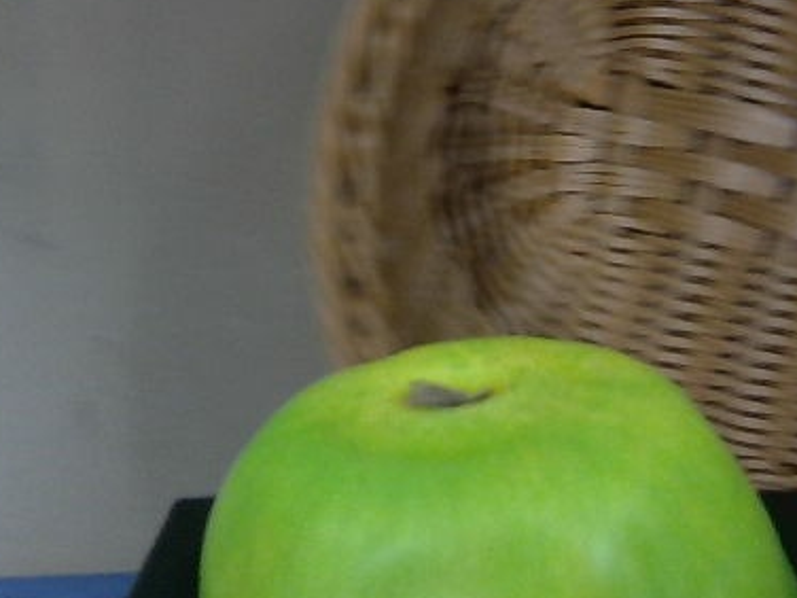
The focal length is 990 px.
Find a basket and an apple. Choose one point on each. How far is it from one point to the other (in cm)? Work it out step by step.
Basket: at (709, 85), depth ≈ 30.1 cm
Apple: at (473, 509), depth ≈ 11.4 cm
Offset in the image plane ≈ 10.7 cm
Depth offset = 30.1 − 11.4 = 18.7 cm
Straight-line distance = √(offset in the image plane² + depth offset²) = √(10.7² + 18.7²) = 21.5 cm
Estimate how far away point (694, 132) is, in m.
0.303
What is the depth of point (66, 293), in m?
0.304
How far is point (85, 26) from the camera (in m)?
0.295
